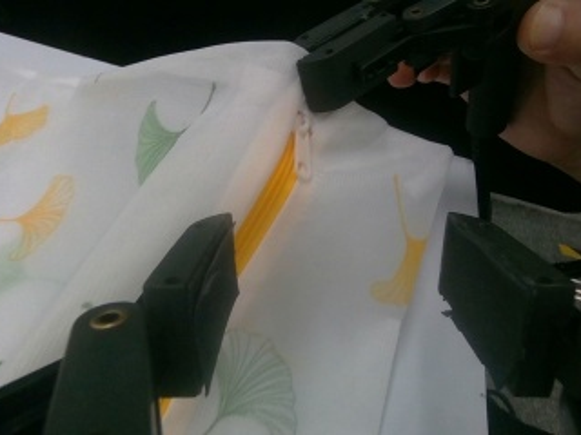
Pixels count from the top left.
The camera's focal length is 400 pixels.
more distant: the spot at pixel x=442, y=64 or the spot at pixel x=289, y=390: The spot at pixel x=442, y=64.
the spot at pixel x=416, y=401 camera range: 180 mm.
the spot at pixel x=400, y=374 camera depth: 188 mm.
camera depth of the spot at pixel x=260, y=314: 201 mm.
the spot at pixel x=256, y=310 z distance from camera: 202 mm.
3D dist the spot at pixel x=260, y=314 to the spot at pixel x=20, y=309: 113 mm.
real distance the spot at pixel x=256, y=310 to the spot at pixel x=416, y=401: 87 mm.
